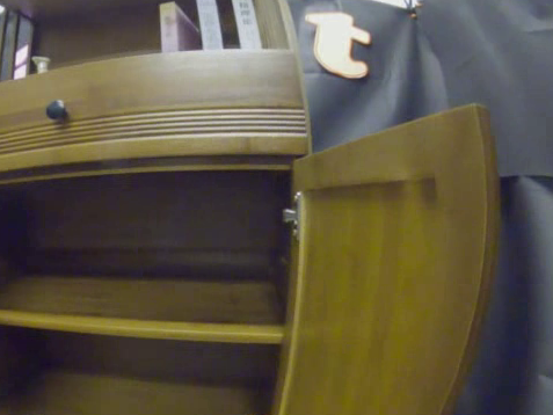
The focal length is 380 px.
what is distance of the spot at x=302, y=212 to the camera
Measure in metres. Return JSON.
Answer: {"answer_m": 0.387}
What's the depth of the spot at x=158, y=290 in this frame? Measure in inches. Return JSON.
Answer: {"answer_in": 23.5}
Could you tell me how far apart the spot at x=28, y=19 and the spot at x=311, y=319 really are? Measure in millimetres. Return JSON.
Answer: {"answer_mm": 1024}
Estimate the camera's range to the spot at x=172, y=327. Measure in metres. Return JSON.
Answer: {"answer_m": 0.420}
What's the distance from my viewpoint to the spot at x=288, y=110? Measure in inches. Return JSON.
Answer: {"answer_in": 16.1}
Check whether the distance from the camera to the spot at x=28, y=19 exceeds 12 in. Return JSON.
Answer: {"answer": true}
